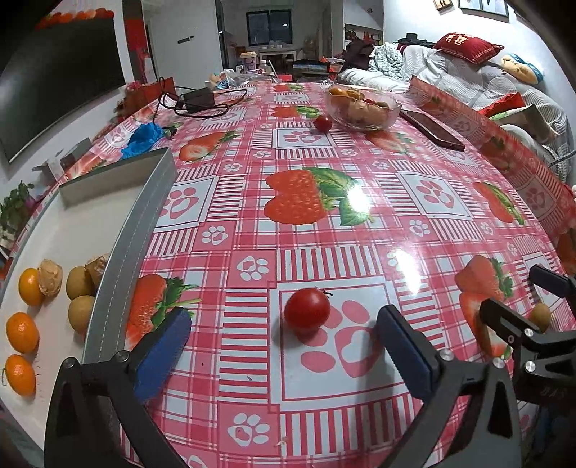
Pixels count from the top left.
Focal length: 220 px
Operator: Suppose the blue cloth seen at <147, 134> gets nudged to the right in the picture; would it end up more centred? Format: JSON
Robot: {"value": "yes"}
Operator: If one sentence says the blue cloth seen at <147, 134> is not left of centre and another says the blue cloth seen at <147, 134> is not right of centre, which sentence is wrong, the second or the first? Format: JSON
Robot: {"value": "the first"}
